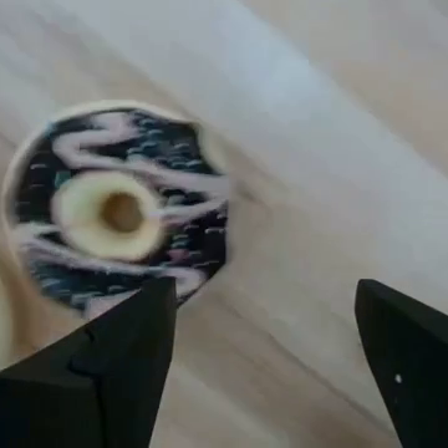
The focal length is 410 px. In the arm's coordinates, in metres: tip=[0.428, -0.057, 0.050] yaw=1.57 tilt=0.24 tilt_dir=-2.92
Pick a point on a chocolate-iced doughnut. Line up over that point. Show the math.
Chocolate-iced doughnut: pixel (117, 194)
Where the gripper would land: (263, 252)
Error right in the picture ≈ -0.051 m
Error up in the picture ≈ 0.025 m
Picture right, in the arm's axes = (cos(yaw), sin(yaw)) = (cos(1.57), sin(1.57)) = (0.001, 1.000)
Picture up, in the arm's axes = (-sin(yaw), cos(yaw)) = (-1.000, 0.001)
Move = error right × picture right + error up × picture up = -0.051 × (0.001, 1.000) + 0.025 × (-1.000, 0.001) = (-0.025, -0.051) m
Goal = tip + move = (0.428, -0.057) + (-0.025, -0.051) = (0.403, -0.108) m
Length of the move = √((-0.025)² + (-0.051)²) = 0.057 m
Lined up to begin with (within 0.02 m)? 0.057 ≥ 0.02, so no
